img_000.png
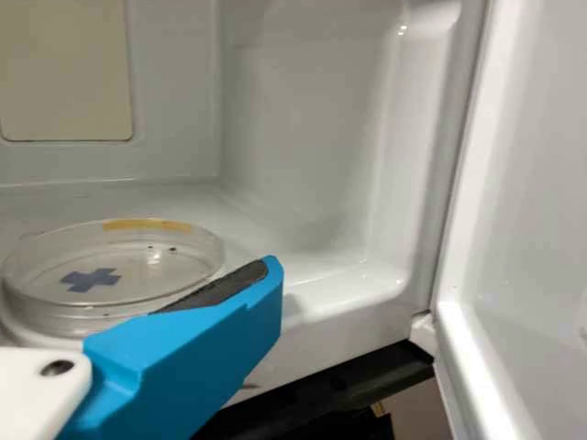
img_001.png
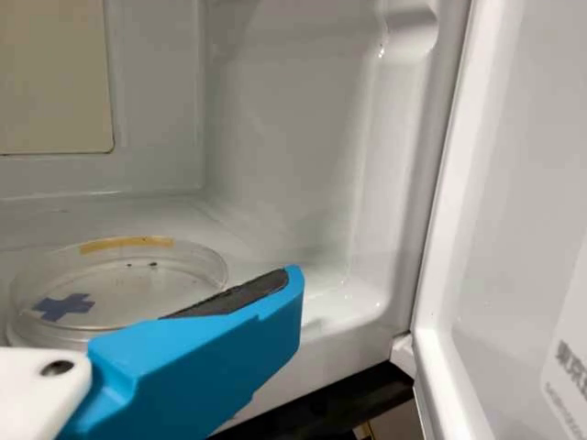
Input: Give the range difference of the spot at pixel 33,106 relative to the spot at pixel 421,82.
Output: It's 134 millimeters deeper.
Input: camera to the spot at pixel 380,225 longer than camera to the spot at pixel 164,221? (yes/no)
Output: No
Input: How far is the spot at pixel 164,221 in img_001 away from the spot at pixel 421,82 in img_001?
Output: I get 232 millimeters.
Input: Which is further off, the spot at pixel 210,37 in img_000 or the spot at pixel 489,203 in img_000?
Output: The spot at pixel 210,37 in img_000 is deeper.
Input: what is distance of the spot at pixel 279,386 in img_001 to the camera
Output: Depth: 191 millimeters.
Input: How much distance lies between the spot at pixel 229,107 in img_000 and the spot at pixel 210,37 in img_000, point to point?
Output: I'd say 63 millimeters.
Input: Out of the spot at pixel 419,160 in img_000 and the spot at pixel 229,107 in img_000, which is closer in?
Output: The spot at pixel 419,160 in img_000 is closest.
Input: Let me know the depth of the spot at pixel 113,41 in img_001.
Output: About 339 millimeters from the camera.
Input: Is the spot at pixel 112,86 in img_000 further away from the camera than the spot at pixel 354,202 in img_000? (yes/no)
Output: Yes
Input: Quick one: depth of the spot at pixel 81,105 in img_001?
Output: The depth is 340 millimeters.
